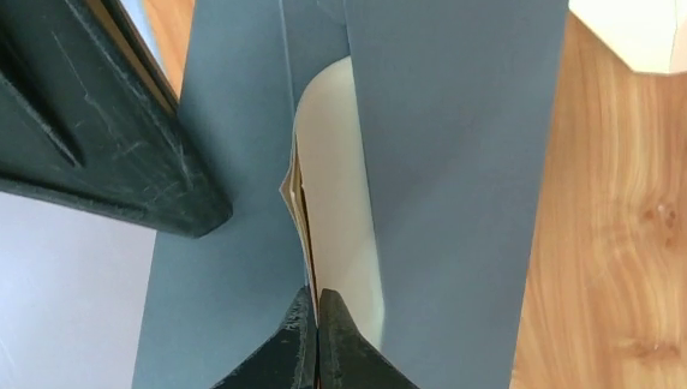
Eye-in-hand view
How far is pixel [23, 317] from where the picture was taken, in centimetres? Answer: Around 46.2 centimetres.
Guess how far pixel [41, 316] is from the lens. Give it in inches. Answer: Around 18.6 inches.
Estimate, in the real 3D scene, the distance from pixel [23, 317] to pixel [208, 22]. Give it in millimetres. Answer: Around 458 millimetres.
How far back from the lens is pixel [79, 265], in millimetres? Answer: Around 502 millimetres.
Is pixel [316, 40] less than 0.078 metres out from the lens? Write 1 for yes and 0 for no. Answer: 0
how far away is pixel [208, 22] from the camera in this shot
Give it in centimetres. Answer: Around 12.3 centimetres.
